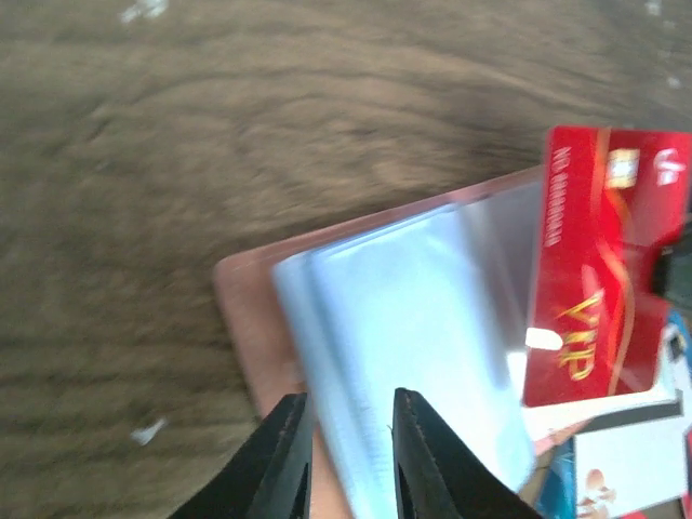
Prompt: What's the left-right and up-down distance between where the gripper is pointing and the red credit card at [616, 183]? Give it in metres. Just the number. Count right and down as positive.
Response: (+0.079, -0.040)

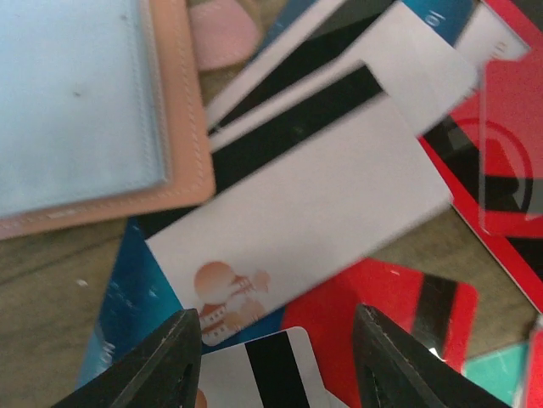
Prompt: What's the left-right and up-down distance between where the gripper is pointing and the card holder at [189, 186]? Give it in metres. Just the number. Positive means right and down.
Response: (-0.025, -0.036)

